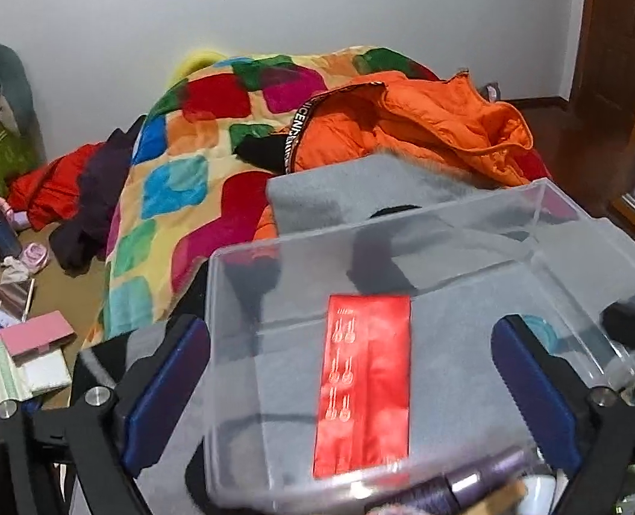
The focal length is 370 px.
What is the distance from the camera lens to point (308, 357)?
0.26 meters

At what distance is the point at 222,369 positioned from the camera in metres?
0.18

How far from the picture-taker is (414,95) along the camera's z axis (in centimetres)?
47.6

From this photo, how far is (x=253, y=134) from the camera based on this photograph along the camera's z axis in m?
0.69

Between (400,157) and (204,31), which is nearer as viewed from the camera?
(400,157)

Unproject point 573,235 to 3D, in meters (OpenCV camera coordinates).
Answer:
(0.187, -0.012, 0.225)

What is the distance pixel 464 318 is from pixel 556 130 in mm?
2142

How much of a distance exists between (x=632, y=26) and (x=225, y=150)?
84.20 inches

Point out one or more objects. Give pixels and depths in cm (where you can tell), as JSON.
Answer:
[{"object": "flat red packet", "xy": [364, 381], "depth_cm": 21.8}, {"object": "patchwork quilt", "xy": [207, 165], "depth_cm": 63.3}, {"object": "clear plastic bin", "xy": [561, 225]}]

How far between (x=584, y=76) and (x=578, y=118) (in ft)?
0.97

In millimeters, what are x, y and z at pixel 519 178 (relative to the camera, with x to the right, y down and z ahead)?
(287, -108, 464)

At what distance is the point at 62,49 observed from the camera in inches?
46.05

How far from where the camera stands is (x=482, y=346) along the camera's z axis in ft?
0.79

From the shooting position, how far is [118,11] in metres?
1.15

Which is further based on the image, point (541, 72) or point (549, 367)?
point (541, 72)

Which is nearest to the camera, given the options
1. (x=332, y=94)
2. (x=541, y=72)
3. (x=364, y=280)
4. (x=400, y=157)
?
(x=364, y=280)

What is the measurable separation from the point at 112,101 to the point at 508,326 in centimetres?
183.1

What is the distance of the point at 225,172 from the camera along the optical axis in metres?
0.62
